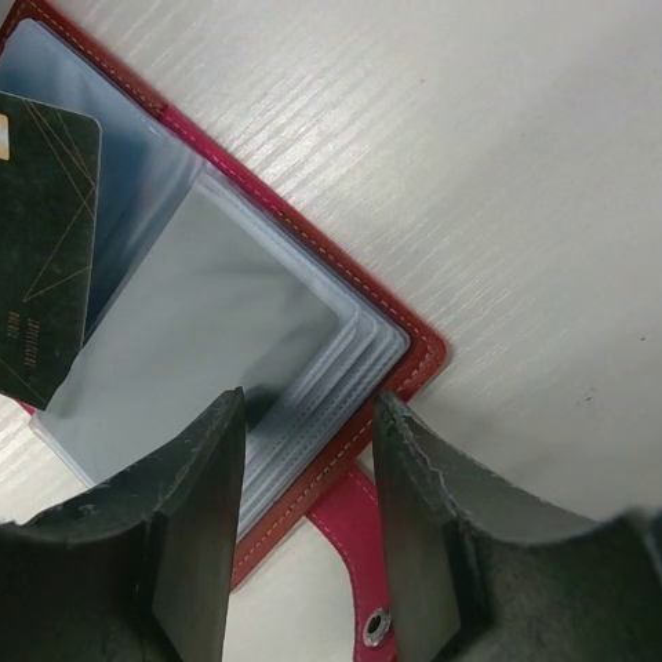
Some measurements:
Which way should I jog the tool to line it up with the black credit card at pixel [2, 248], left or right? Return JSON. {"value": "left"}
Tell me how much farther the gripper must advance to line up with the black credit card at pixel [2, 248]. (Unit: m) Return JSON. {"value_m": 0.035}
